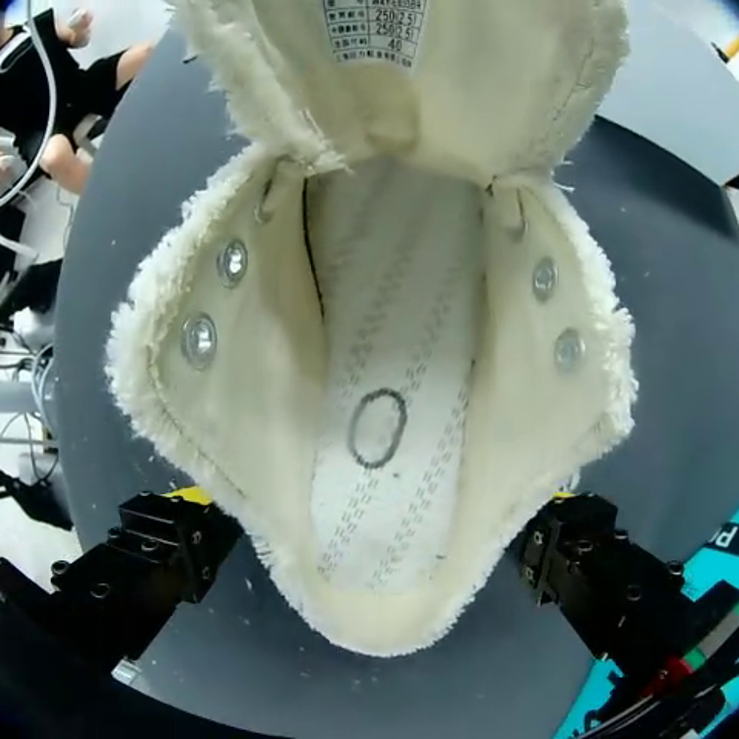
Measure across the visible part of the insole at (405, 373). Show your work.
True size ~ 6.0 cm
Edge pixels: (328, 375), (469, 373)
Size in the image = sqrt((469 - 328)**2 + (375 - 373)**2) = 141 px
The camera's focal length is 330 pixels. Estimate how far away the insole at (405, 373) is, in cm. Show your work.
Distance from the camera = focal length * true size / size in the image = 330 * 6.0 / 141 = 14.0 cm
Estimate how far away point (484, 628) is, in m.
0.133
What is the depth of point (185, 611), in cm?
13.1
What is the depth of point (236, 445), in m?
0.068
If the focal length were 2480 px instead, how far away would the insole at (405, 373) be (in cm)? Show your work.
Distance from the camera = focal length * true size / size in the image = 2480 * 6.0 / 141 = 105.5 cm
